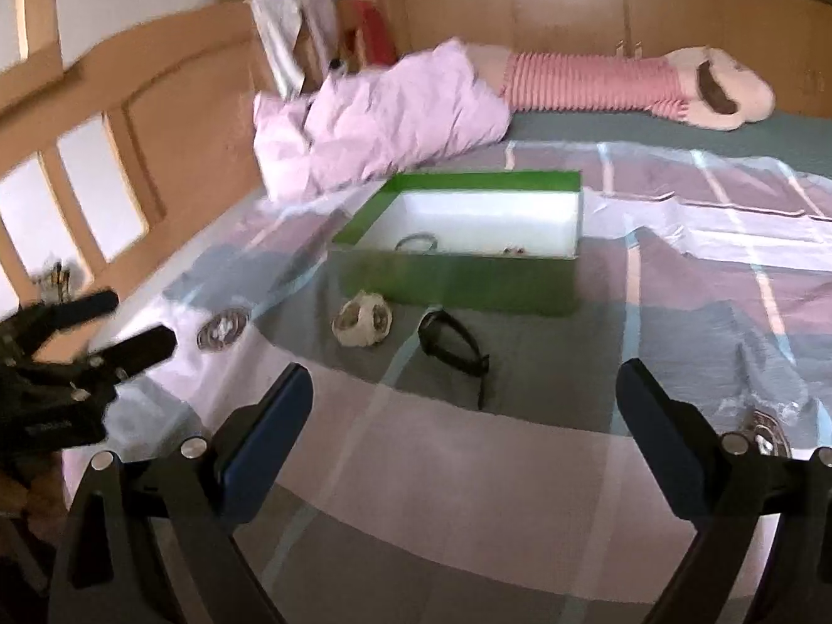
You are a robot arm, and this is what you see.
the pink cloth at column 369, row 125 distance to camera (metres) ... 0.71
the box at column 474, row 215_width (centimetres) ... 30
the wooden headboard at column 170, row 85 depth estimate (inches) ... 20
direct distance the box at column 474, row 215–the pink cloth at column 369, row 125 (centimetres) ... 32
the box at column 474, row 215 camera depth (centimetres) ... 56
